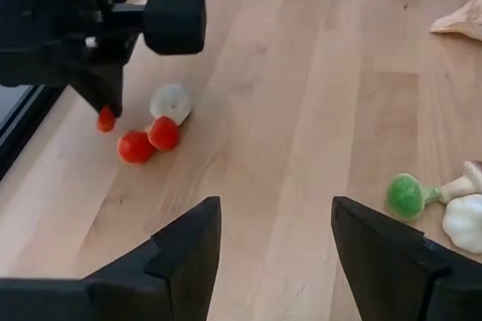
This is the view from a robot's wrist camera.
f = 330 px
To group a napkin with the green-capped mushroom located at (410, 195), which side of the photo, right or left, should it be placed on?
Right
In a left-right flipped copy of this image, is the gripper to the left or right of the green-capped mushroom located at (410, 195)?
Right
